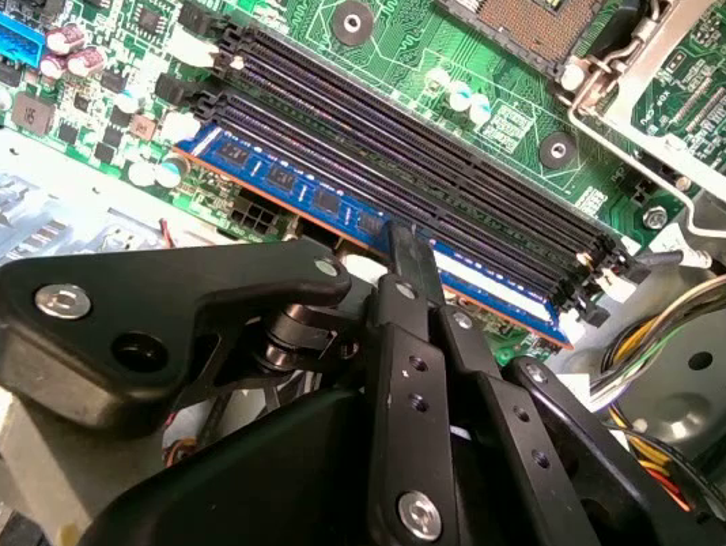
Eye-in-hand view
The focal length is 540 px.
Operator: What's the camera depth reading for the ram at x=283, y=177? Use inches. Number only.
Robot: 6.5
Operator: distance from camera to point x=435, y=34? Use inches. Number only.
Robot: 6.1
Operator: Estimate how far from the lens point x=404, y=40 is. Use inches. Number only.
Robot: 6.1
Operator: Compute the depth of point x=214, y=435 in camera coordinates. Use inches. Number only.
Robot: 9.8
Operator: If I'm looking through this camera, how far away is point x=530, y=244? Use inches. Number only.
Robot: 7.3
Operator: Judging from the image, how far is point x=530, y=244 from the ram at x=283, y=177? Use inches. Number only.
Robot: 3.4
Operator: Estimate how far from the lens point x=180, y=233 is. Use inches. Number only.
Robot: 7.9
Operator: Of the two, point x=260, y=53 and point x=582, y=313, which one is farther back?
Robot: point x=582, y=313
